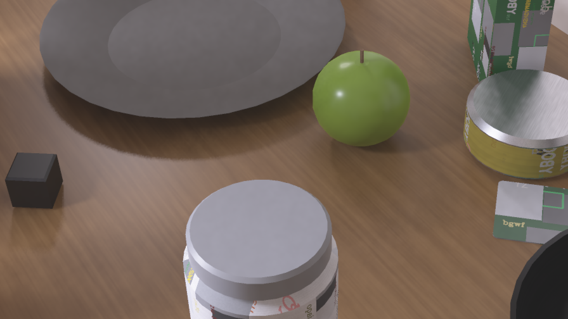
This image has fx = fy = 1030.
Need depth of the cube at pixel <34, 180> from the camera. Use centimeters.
Looks like 66.6 cm.
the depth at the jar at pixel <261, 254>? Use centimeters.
Around 45.9 cm.
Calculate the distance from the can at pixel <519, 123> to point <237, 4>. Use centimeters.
It comes to 28.3 cm.
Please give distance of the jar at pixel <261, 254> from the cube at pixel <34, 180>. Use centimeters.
25.8 cm
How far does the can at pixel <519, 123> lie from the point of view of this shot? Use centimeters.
About 67.9 cm from the camera.
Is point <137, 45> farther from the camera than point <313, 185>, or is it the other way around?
Farther: point <137, 45>
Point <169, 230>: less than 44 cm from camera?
No
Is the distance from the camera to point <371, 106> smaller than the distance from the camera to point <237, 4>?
Yes
